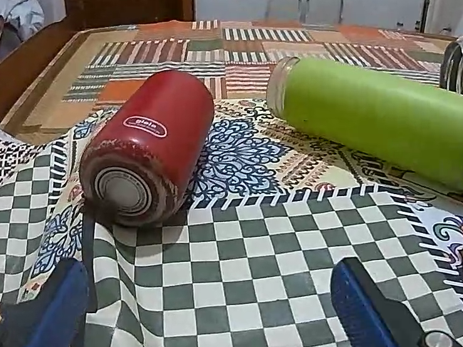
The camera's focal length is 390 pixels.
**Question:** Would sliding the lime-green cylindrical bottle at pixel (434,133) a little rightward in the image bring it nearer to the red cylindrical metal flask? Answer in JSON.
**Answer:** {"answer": "no"}

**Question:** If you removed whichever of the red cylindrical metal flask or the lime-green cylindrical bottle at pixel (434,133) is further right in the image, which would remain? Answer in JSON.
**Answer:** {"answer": "the red cylindrical metal flask"}

